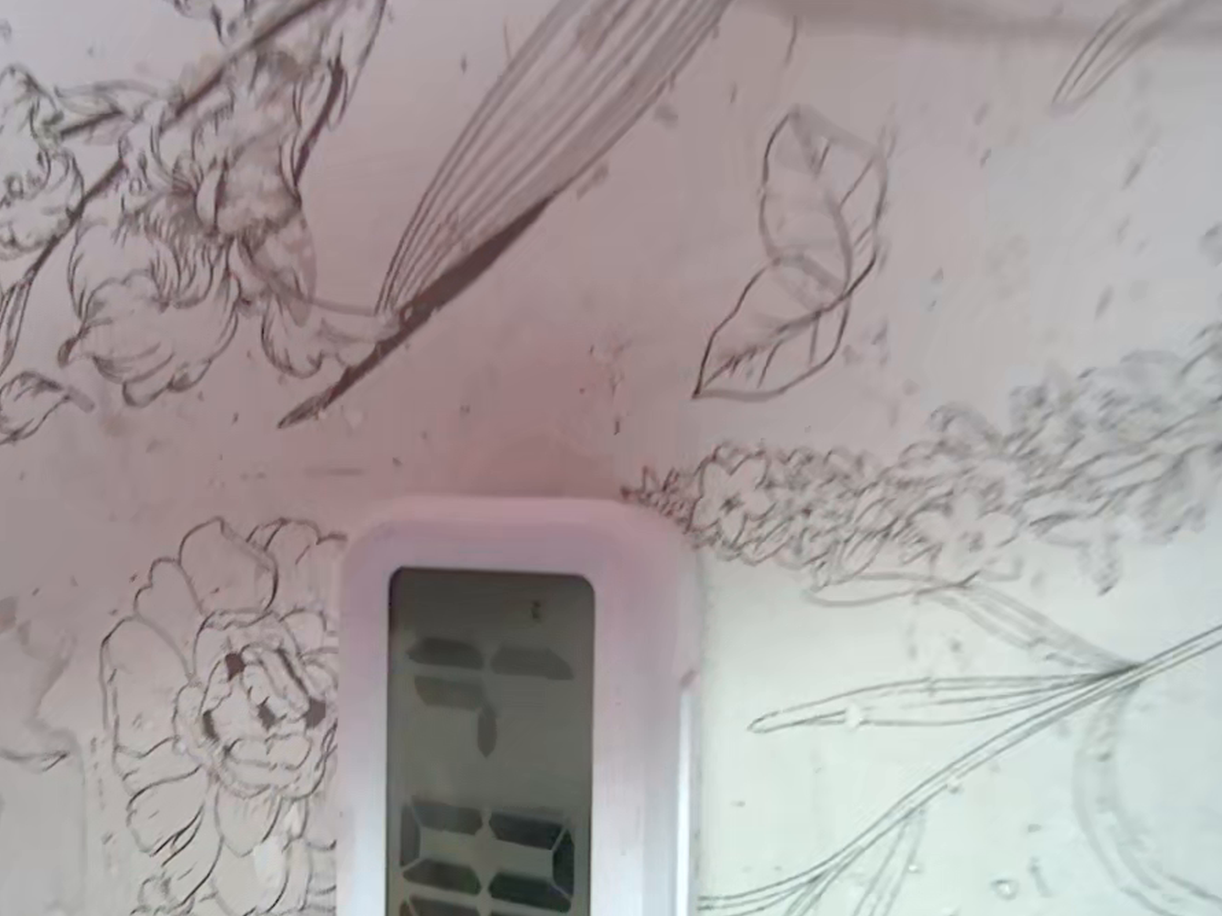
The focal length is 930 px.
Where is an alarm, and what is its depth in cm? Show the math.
Position in the image: (519, 609)
Edge pixels: (339, 848), (692, 855)
Apparent size = √((692 − 339)² + (855 − 848)²) = 353 px
Actual size ≈ 7.6 cm
Depth = focal length × actual size / apparent size = 930 × 7.6 / 353 = 20.0 cm
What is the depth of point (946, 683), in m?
0.210
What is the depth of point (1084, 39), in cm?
20.1
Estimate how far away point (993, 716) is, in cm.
20.7
